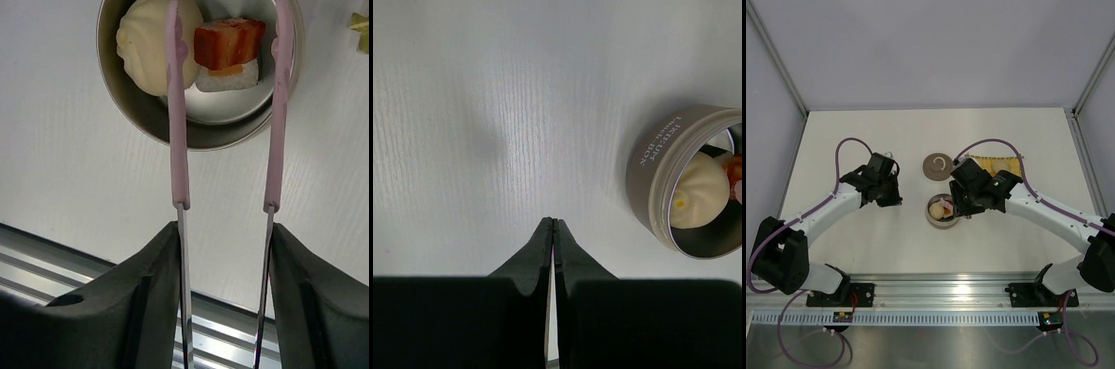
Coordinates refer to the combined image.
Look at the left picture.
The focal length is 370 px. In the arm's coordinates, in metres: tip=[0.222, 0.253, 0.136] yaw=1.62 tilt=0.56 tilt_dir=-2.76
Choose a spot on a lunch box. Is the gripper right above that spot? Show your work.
Lunch box: pixel (199, 139)
Where the gripper would land: (262, 151)
Error right in the picture: about -0.034 m
Error up in the picture: about 0.018 m
Picture right, in the arm's axes = (cos(yaw), sin(yaw)) = (cos(1.62), sin(1.62)) = (-0.049, 0.999)
Picture up, in the arm's axes = (-sin(yaw), cos(yaw)) = (-0.999, -0.049)
Move = error right * picture right + error up * picture up = -0.034 * (-0.049, 0.999) + 0.018 * (-0.999, -0.049) = (-0.016, -0.035) m
Goal = tip + move = (0.222, 0.253) + (-0.016, -0.035) = (0.206, 0.218) m
Distance to move = sqrt((-0.016)^2 + (-0.035)^2) = 0.038 m
Lined up (within 0.02 m)? 0.038 >= 0.02, so no
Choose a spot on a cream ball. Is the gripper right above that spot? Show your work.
Cream ball: pixel (146, 42)
Where the gripper would land: (262, 151)
Error right in the picture: about -0.055 m
Error up in the picture: about 0.074 m
Picture right, in the arm's axes = (cos(yaw), sin(yaw)) = (cos(1.62), sin(1.62)) = (-0.049, 0.999)
Picture up, in the arm's axes = (-sin(yaw), cos(yaw)) = (-0.999, -0.049)
Move = error right * picture right + error up * picture up = -0.055 * (-0.049, 0.999) + 0.074 * (-0.999, -0.049) = (-0.071, -0.059) m
Goal = tip + move = (0.222, 0.253) + (-0.071, -0.059) = (0.151, 0.194) m
Distance to move = sqrt((-0.071)^2 + (-0.059)^2) = 0.092 m
Lined up (within 0.02 m)? 0.092 >= 0.02, so no
